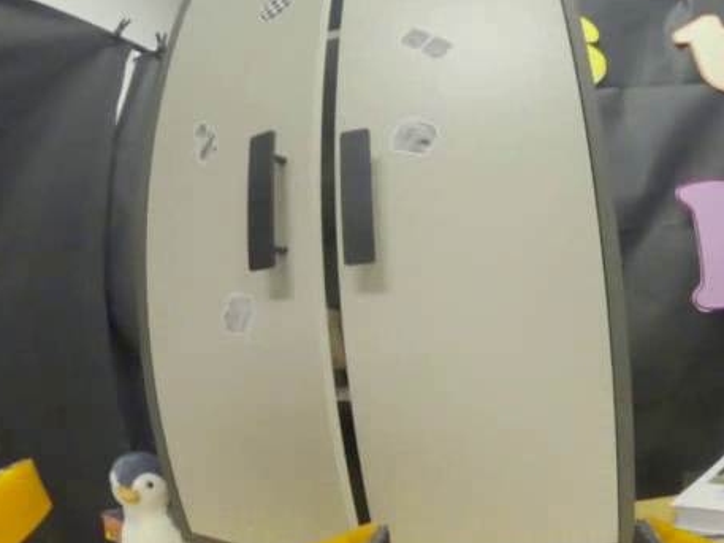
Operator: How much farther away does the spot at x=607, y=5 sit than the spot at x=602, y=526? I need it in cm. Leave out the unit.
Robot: 61.2
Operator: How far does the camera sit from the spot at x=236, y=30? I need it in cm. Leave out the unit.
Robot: 57.3
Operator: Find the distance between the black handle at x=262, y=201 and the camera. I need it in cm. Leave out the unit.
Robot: 48.3
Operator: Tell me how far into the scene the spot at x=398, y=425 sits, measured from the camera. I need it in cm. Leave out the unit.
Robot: 43.5
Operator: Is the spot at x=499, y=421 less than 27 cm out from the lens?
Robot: No.
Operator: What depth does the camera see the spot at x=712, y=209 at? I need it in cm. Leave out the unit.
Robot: 81.6
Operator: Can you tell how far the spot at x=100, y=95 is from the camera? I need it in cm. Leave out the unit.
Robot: 99.1
